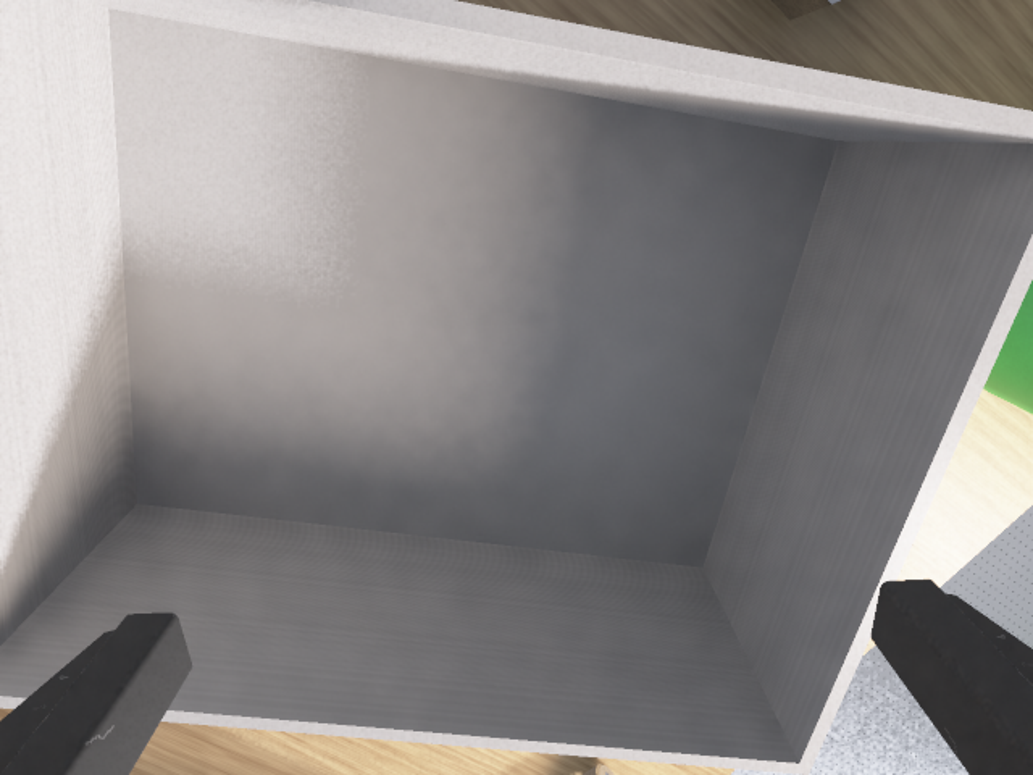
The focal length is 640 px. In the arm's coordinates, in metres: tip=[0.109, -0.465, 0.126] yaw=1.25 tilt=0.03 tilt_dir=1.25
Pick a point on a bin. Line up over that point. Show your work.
Bin: pixel (480, 365)
Going straight down, the gripper lands at: (506, 346)
Gap right in the image: about -0.008 m
Gap up in the image: about -0.005 m
Image right, in the arm's axes = (cos(yaw), sin(yaw)) = (cos(1.25), sin(1.25)) = (0.315, 0.949)
Image up, in the arm's axes = (-sin(yaw), cos(yaw)) = (-0.949, 0.315)
Move = gap right * image right + gap up * image up = -0.008 * (0.315, 0.949) + (-0.005) * (-0.949, 0.315) = (0.002, -0.009) m
New position = tip + move = (0.109, -0.465) + (0.002, -0.009) = (0.111, -0.474) m
Length of the move = sqrt(0.002^2 + (-0.009)^2) = 0.009 m
Already lined up (within 0.02 m)? 0.009 < 0.02, so yes
